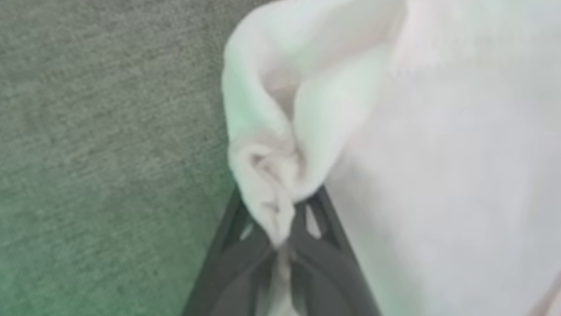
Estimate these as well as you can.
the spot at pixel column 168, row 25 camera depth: 10.2 centimetres
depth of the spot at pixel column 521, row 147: 12.0 centimetres
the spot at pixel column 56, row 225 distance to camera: 9.9 centimetres
